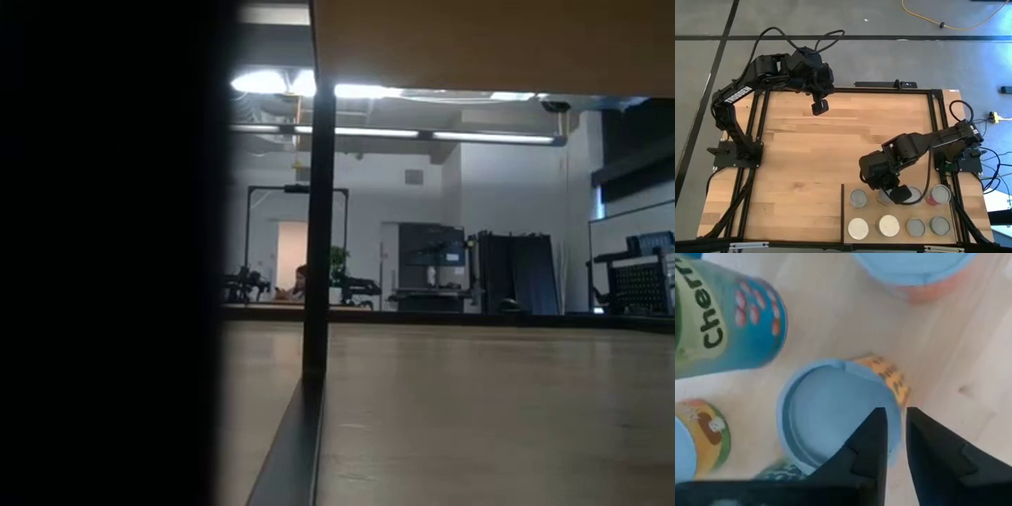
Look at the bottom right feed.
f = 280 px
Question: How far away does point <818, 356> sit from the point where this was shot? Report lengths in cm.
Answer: The camera is 19.6 cm from point <818, 356>.

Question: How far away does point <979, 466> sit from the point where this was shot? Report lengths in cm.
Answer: The camera is 6.0 cm from point <979, 466>.

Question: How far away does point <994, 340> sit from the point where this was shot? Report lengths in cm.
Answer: The camera is 28.5 cm from point <994, 340>.

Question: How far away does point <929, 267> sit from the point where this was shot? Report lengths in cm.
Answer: The camera is 11.4 cm from point <929, 267>.

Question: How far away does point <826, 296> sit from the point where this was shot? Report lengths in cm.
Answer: The camera is 18.8 cm from point <826, 296>.

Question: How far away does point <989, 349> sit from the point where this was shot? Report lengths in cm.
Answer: The camera is 28.8 cm from point <989, 349>.

